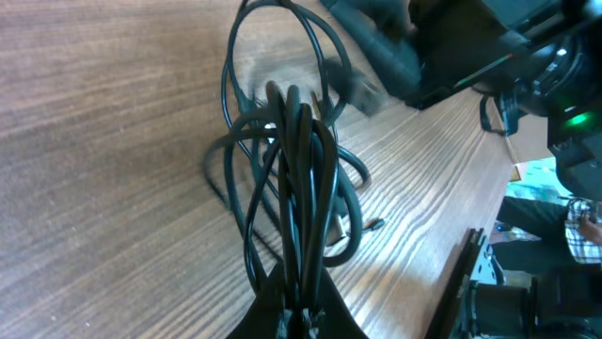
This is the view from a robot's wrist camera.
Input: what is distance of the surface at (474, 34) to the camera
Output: 157 mm
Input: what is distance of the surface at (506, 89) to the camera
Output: 193 mm
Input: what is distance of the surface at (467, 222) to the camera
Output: 507 mm
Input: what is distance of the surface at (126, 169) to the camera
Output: 182 mm
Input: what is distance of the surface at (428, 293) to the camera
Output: 383 mm
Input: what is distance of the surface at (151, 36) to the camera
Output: 208 mm
